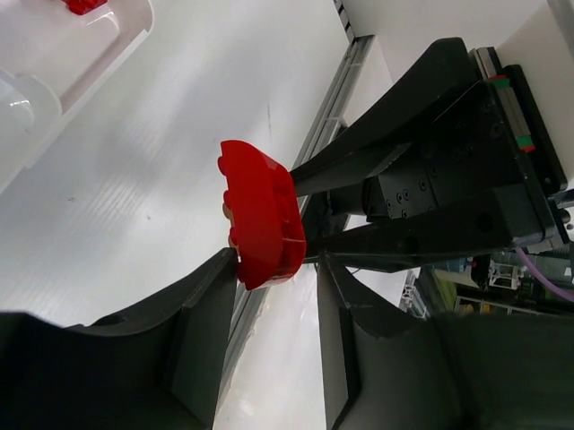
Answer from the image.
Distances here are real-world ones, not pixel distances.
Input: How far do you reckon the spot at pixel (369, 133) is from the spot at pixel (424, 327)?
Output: 5.3 inches.
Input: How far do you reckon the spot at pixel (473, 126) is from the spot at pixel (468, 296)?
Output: 184.4 inches.
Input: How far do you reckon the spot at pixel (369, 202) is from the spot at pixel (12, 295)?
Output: 14.9 inches.
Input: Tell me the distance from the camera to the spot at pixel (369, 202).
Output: 18.2 inches.
